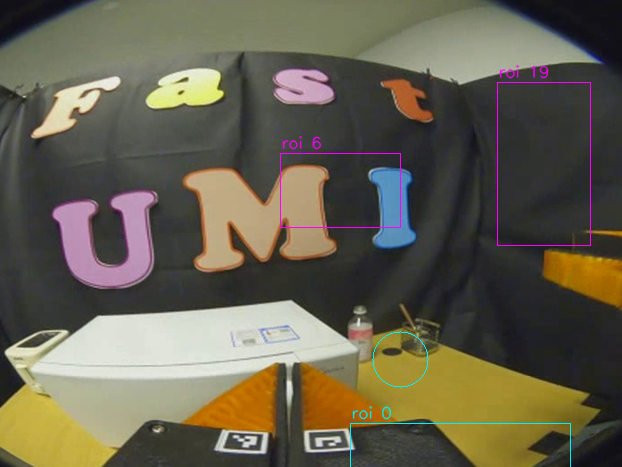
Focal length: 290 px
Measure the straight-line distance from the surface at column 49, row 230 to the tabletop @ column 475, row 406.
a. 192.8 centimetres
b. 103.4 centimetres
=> b
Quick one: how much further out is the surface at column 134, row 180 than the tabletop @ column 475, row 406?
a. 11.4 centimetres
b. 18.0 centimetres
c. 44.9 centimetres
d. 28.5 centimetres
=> b
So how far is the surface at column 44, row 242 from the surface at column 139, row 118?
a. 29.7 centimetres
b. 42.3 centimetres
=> b
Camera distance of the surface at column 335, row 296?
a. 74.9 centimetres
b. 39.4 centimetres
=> a
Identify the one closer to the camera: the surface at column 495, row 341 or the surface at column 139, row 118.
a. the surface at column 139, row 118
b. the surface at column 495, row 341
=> a
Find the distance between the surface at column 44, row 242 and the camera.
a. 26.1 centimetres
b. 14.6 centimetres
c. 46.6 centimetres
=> c
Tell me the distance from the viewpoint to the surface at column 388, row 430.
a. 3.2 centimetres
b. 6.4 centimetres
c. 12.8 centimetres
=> b
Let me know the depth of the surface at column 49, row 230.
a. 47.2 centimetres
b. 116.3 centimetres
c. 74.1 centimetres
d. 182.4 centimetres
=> a
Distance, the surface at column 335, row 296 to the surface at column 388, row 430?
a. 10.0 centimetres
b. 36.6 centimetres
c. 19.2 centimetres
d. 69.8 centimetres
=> d
